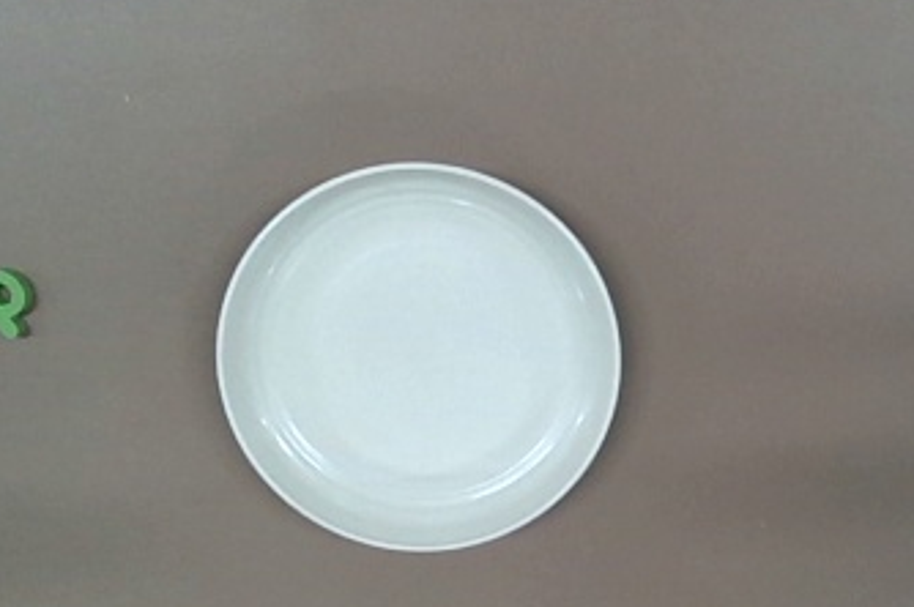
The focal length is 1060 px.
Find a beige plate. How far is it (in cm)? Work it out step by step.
Position in the image: (420, 356)
Edges: (214, 358), (622, 358)
Size in pixels = 622 - 214 = 408 px
True size ≈ 20.0 cm
Distance = focal length · true size / size in pixels = 1060 · 20.0 / 408 = 52.0 cm
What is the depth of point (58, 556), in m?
0.568
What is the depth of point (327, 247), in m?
0.524
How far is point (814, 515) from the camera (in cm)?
57.7
